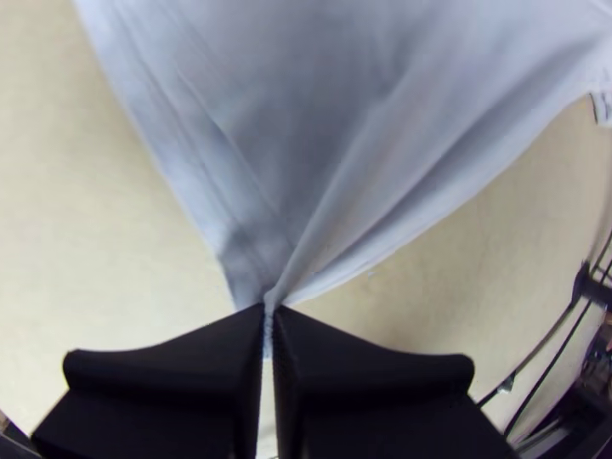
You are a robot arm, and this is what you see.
[request] Find the depth of pixel (98,291). [inches] Leave out the unit.
[reply] 4.8
[request] Is the gap between the camera and pixel (104,254) smaller than 10 inches? (yes/no)
[reply] Yes
[request] Does the gap between the lens and pixel (237,148) exceed 7.7 inches? (yes/no)
[reply] No
[request] How far off is pixel (193,151) from whoever took this picture (inches)? Leave out the unit.
[reply] 4.7
